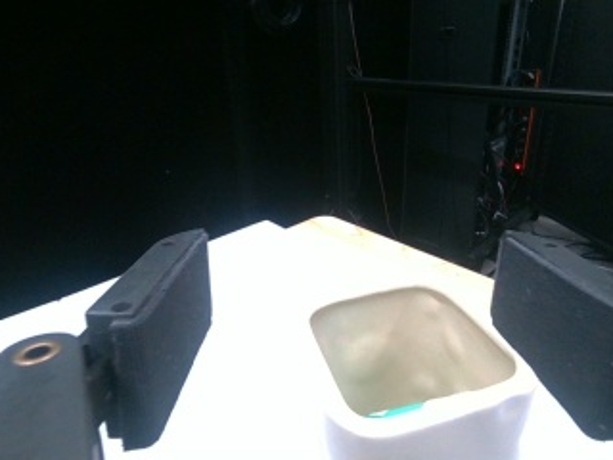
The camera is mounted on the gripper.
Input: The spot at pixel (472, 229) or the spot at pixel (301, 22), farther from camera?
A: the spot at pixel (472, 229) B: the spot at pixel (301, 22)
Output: A
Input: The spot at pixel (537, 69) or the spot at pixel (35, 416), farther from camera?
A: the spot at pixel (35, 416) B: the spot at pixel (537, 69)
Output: B
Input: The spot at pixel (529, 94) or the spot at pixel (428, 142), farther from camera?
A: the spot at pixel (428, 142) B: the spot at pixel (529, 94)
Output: A
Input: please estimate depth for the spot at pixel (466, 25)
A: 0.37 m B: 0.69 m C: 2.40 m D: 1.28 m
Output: D
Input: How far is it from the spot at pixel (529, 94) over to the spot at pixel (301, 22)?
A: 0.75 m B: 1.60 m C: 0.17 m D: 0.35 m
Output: A
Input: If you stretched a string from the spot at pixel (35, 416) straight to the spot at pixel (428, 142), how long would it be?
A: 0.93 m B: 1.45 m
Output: B
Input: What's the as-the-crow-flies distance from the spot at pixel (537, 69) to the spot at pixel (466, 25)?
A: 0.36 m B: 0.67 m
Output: B
